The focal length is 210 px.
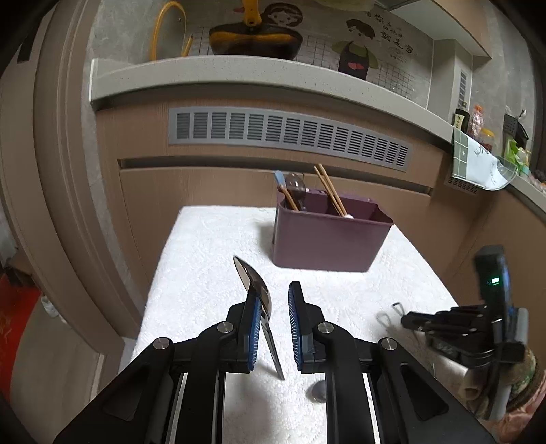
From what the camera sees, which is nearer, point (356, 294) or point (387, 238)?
point (356, 294)

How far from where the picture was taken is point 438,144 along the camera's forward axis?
432 mm

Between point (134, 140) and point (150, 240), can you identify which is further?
point (150, 240)

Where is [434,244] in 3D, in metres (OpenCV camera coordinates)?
(0.634, 0.052, 0.648)

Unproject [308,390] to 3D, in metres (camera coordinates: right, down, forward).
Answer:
(0.038, 0.171, 0.176)

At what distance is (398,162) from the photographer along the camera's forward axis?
45.6cm

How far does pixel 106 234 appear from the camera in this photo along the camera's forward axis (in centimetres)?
42.5

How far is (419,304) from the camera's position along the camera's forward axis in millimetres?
286

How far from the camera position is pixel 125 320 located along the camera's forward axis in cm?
51.5

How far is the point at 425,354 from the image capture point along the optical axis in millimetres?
204

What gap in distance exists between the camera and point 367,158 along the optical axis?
44.6 centimetres

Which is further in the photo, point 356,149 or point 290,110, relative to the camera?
point 356,149

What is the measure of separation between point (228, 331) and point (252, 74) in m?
0.398

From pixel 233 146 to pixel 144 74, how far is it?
25.2 cm

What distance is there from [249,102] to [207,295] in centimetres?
35.4

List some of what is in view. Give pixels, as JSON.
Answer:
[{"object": "long spoon", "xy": [254, 283]}]

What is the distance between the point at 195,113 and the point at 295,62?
8.63 inches

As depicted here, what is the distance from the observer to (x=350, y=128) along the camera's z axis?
0.403 meters
